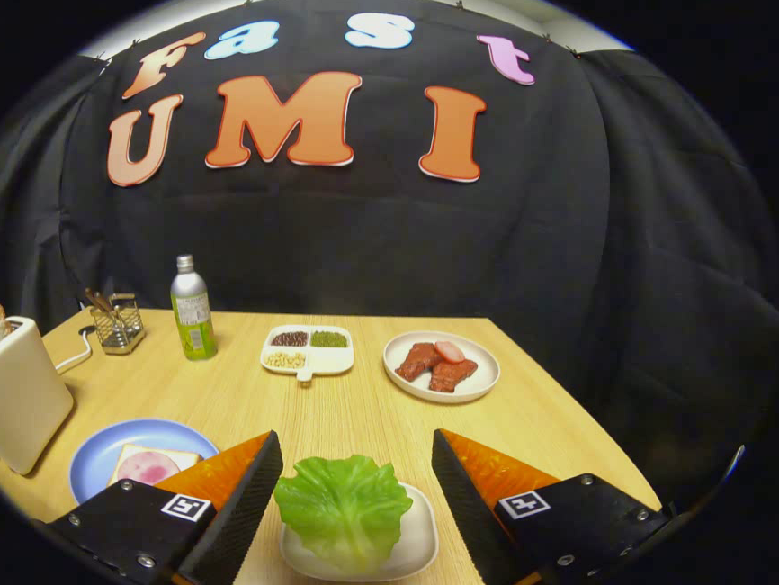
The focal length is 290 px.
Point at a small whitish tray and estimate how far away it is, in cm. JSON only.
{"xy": [325, 360], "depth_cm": 47.5}
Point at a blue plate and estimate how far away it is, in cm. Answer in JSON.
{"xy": [160, 434], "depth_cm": 26.4}
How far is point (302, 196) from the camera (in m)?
0.623
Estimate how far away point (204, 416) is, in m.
0.336
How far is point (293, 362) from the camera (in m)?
0.461
